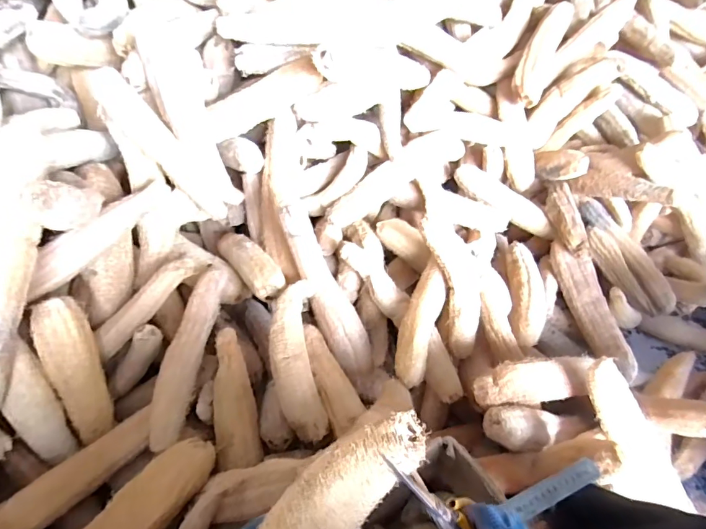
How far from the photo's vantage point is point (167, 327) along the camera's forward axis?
92.9cm

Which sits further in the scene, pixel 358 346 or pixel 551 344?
pixel 551 344

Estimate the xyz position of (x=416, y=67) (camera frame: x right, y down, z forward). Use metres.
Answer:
(0.157, -0.476, 1.055)

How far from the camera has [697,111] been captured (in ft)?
4.126

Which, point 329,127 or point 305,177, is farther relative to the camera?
point 305,177

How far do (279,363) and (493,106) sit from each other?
3.183 feet

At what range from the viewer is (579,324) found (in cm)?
99.6

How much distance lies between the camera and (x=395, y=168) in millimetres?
1091

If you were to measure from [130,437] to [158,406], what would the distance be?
0.268 feet

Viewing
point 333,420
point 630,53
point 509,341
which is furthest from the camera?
point 630,53

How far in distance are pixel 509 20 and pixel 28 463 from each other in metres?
1.520

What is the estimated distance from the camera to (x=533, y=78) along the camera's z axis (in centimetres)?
112.9

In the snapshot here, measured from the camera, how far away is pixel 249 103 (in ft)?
3.229

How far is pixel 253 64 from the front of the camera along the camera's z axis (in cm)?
97.1

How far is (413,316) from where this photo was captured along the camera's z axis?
2.785 ft

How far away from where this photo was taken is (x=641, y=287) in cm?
102.5

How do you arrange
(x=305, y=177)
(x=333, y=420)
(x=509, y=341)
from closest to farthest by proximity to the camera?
1. (x=333, y=420)
2. (x=509, y=341)
3. (x=305, y=177)

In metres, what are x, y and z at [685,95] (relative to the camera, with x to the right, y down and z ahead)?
(1.038, -0.530, 1.278)

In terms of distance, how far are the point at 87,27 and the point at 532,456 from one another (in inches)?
46.05

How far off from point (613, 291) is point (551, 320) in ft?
0.532

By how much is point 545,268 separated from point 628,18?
37.36 inches

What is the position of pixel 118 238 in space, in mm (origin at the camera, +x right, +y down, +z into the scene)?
(-429, -48, 866)
